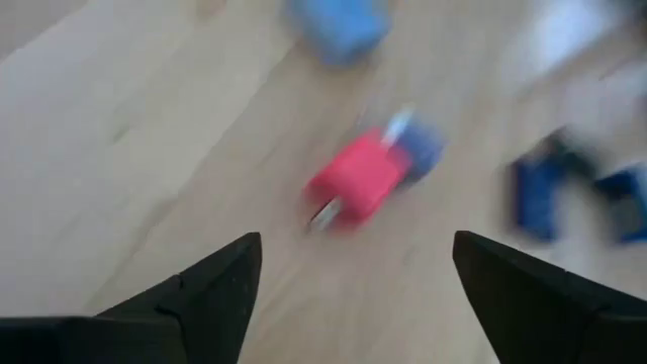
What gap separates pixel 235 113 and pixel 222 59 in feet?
0.106

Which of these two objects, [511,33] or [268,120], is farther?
[511,33]

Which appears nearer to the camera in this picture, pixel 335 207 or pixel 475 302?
pixel 475 302

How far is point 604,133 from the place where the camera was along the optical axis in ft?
1.071

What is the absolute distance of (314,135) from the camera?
175 mm

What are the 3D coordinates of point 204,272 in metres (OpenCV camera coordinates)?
(-0.028, 0.020, 0.076)

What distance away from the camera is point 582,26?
1.285 feet

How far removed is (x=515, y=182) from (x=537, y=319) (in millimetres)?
187

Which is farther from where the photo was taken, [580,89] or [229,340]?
[580,89]

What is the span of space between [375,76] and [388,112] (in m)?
0.027

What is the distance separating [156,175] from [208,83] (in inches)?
2.11

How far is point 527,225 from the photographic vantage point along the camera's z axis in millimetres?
216

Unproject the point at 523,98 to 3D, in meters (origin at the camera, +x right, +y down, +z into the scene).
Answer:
(0.173, -0.076, 0.286)

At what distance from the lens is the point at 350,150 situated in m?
0.147

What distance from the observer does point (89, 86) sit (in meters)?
0.137

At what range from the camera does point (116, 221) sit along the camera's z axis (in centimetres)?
12.4

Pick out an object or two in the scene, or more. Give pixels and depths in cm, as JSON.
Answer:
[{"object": "red block", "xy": [354, 182], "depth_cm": 14.2}]

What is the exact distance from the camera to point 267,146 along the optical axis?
0.162 metres
